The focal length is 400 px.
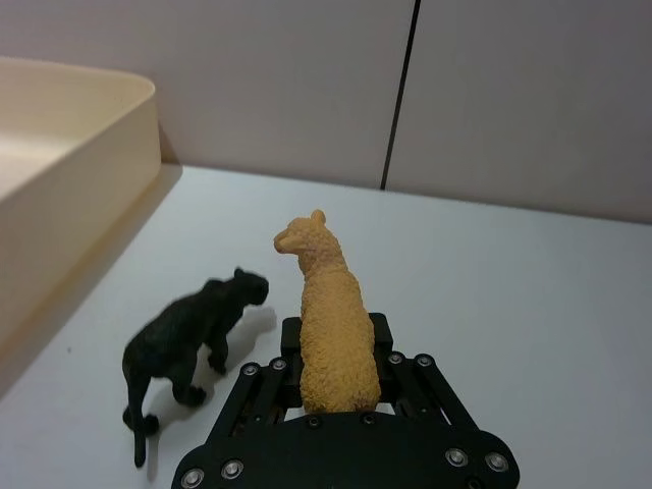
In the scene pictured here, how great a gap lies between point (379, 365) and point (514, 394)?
0.367 feet

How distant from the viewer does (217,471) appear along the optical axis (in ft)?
0.332

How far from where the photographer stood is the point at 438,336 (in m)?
0.246

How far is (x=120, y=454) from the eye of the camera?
175 millimetres

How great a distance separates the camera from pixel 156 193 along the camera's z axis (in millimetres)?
349

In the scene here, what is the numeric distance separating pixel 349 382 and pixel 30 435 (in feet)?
0.494

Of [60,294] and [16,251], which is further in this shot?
[60,294]

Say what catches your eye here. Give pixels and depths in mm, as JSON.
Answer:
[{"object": "rough-textured tan toy", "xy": [331, 317], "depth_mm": 153}]

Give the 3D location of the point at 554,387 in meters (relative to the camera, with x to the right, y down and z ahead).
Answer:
(0.128, 0.080, 0.221)

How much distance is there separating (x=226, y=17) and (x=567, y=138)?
0.299m

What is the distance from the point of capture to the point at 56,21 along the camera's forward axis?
0.330 meters

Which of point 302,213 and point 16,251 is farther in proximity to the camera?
point 302,213

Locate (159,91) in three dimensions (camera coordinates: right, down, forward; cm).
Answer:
(-14.8, -13.8, 35.7)

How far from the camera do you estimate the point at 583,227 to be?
14.38 inches

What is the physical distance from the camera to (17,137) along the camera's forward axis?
381 millimetres

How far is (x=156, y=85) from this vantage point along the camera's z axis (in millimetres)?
354

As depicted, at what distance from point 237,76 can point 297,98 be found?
5.4 cm

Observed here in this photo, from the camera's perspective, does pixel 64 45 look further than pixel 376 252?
Yes
